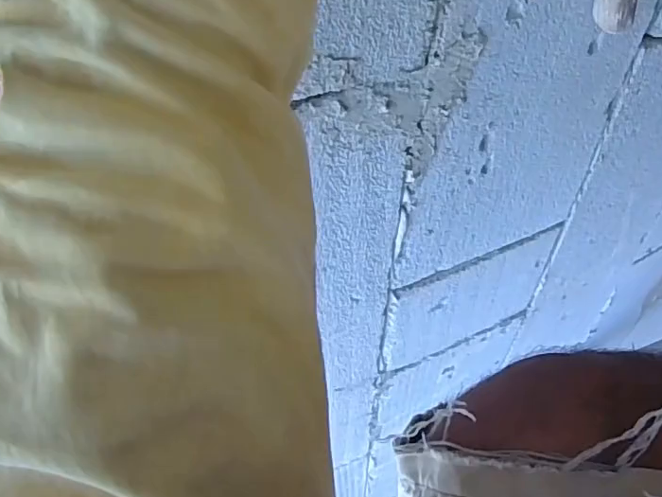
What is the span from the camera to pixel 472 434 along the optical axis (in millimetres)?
236

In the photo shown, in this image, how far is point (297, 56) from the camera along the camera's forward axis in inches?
6.84

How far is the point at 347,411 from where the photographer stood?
2.064ft

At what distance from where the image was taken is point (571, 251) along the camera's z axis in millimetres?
607

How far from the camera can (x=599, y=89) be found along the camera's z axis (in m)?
0.409

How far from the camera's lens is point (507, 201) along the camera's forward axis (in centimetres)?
46.9

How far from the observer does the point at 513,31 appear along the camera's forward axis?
0.324 metres

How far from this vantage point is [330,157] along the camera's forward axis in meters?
0.343

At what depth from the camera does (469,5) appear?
296 mm
